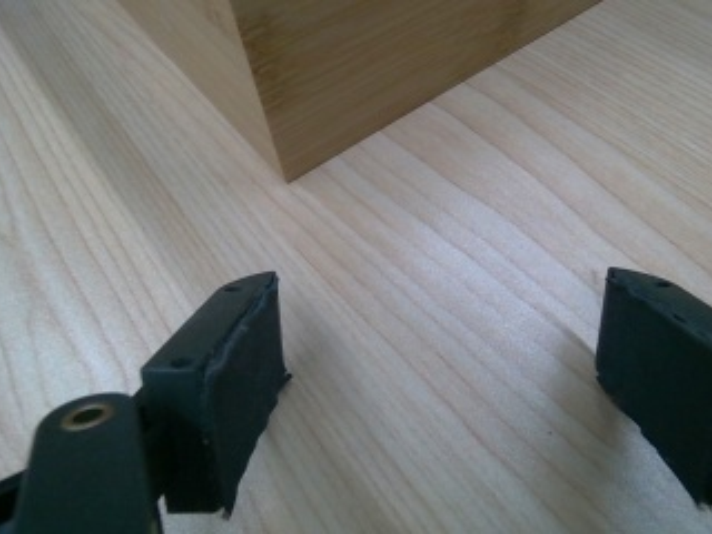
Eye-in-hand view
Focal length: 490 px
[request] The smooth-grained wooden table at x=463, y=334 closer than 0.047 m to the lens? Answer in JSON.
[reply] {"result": false}
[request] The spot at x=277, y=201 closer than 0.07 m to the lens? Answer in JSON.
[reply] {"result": false}
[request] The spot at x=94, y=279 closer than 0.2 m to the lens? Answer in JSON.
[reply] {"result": true}
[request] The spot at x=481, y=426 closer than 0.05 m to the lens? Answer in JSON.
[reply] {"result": false}
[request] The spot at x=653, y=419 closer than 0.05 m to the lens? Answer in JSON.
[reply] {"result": false}
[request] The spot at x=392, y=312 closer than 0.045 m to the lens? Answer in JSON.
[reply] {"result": false}
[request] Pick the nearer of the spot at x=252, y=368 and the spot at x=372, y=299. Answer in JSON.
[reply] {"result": "spot at x=252, y=368"}
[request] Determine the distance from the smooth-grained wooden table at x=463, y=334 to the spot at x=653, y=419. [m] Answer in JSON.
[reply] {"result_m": 0.04}
